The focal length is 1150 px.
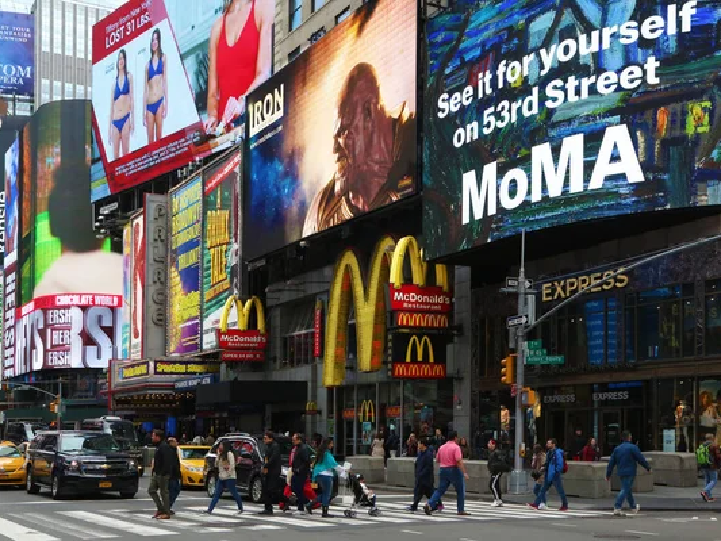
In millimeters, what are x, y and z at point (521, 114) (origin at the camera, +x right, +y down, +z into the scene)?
(5531, -5370, 39679)

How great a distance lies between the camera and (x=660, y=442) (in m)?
37.2

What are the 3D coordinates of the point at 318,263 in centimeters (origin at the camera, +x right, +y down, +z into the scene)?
(-216, -38, 5919)

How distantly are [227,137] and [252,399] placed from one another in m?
25.9

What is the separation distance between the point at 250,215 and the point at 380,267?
1456cm

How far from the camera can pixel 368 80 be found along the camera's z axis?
5092 cm

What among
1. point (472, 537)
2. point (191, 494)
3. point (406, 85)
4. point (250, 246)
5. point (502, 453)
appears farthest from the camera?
point (250, 246)

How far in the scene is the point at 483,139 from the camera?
4166cm

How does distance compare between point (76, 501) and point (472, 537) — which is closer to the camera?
point (472, 537)

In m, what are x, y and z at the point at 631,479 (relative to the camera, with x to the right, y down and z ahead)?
(5.83, 4.51, 24.93)

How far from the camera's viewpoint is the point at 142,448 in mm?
52079

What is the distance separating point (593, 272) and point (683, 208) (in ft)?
16.1

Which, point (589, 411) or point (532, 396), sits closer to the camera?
point (532, 396)

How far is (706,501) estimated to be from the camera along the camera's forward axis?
28519 millimetres

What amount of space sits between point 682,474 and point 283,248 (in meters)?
29.5

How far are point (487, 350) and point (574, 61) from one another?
42.5 ft

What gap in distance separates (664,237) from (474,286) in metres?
11.0

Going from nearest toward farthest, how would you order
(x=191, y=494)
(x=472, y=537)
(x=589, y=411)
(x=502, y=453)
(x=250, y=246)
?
1. (x=472, y=537)
2. (x=502, y=453)
3. (x=191, y=494)
4. (x=589, y=411)
5. (x=250, y=246)

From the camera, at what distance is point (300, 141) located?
186ft

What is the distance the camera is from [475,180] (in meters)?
42.0

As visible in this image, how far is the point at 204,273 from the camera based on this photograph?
7137 cm

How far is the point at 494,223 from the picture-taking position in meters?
40.5

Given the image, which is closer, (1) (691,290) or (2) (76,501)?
(2) (76,501)
